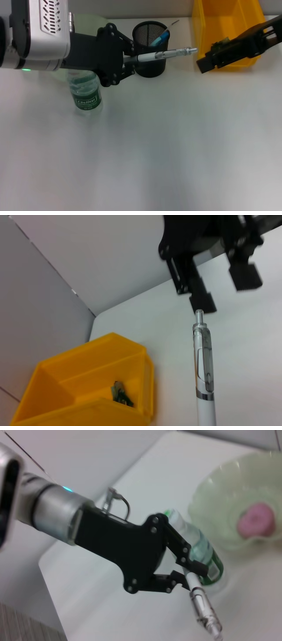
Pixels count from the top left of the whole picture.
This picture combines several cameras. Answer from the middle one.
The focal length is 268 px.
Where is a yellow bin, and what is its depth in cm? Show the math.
Position in the image: (84, 377)
Edge pixels: (30, 379), (154, 379)
Size in the image = 154 - 30 = 124 px
Real size ≈ 23.6 cm
Depth = focal length * real size / size in the image = 268 * 23.6 / 124 = 51.0 cm
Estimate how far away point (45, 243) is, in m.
0.729
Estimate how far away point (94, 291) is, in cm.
82.1
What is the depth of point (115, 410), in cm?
40.0
